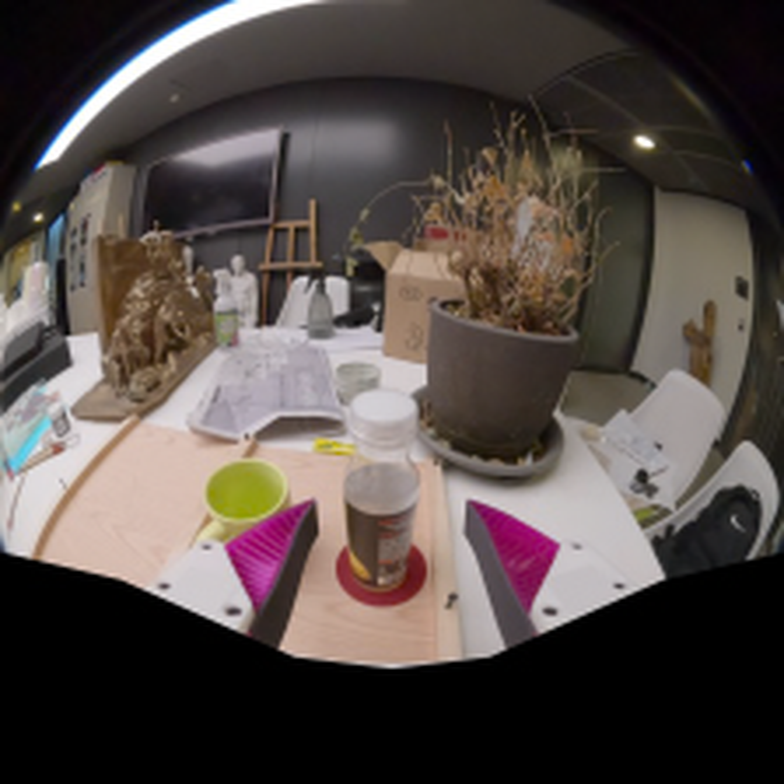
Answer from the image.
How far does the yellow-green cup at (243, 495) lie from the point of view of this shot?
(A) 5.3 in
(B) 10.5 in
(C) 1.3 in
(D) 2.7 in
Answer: B
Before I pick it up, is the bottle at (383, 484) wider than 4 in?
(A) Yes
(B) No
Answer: B
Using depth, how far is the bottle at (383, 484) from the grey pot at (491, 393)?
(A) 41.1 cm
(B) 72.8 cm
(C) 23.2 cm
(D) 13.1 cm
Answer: C
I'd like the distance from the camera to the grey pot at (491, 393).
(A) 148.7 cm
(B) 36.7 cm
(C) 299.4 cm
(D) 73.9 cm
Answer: B
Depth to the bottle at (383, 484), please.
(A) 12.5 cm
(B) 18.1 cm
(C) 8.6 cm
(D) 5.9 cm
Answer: B
